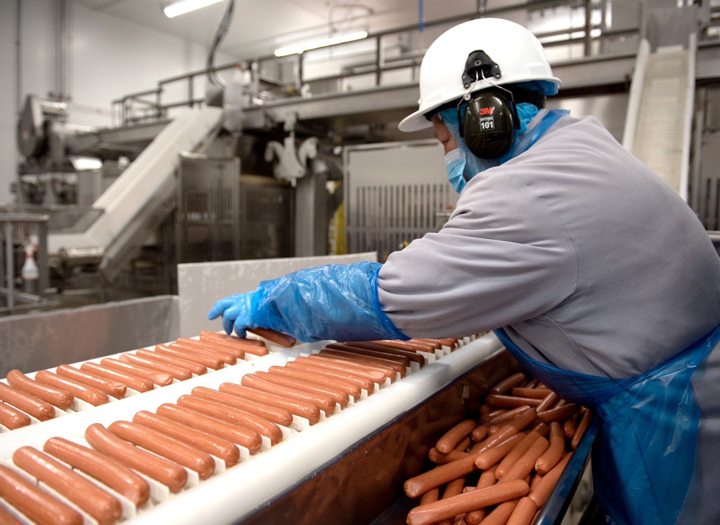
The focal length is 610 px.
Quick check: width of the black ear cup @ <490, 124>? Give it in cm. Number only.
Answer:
9.2
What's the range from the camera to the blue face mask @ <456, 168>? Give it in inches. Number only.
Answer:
47.3
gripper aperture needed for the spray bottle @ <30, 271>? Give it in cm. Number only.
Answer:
8.7
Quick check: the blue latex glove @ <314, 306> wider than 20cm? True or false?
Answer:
false
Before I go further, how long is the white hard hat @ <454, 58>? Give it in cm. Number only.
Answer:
30.3
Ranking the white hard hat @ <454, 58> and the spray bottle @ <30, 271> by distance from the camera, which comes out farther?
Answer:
spray bottle
